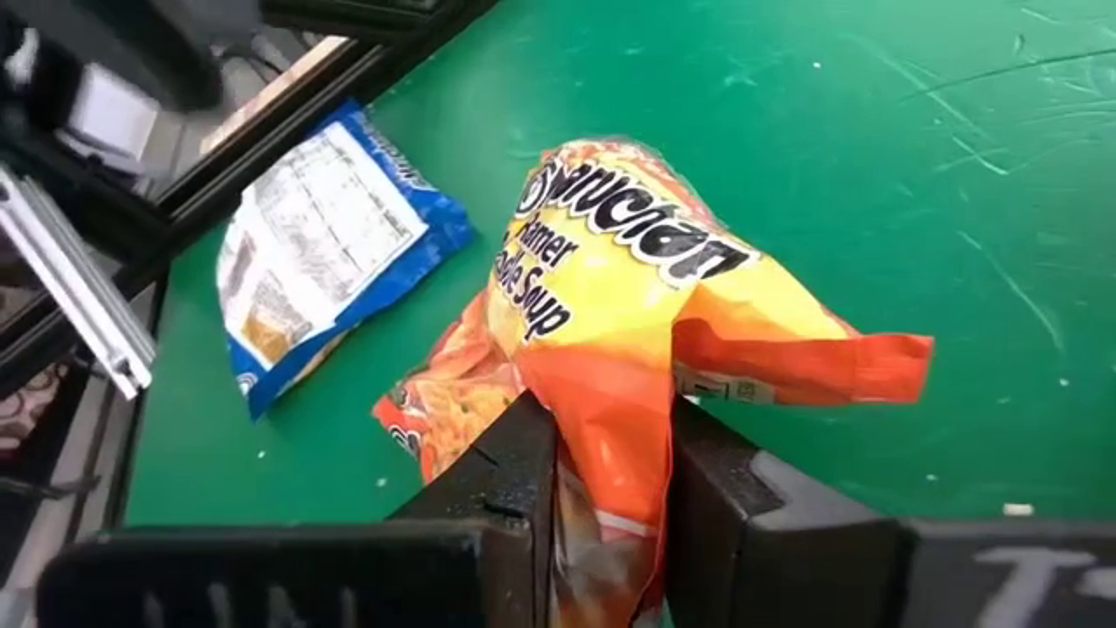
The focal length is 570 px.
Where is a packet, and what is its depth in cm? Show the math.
Location: (346, 227)
Edge pixels: (225, 323), (412, 168)
Apparent size = √((412 − 225)² + (323 − 168)²) = 243 px
Actual size ≈ 11.1 cm
Depth = focal length × actual size / apparent size = 570 × 11.1 / 243 = 26.0 cm
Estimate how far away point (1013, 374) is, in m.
0.12
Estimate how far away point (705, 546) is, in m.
0.07
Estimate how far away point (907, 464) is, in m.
0.12
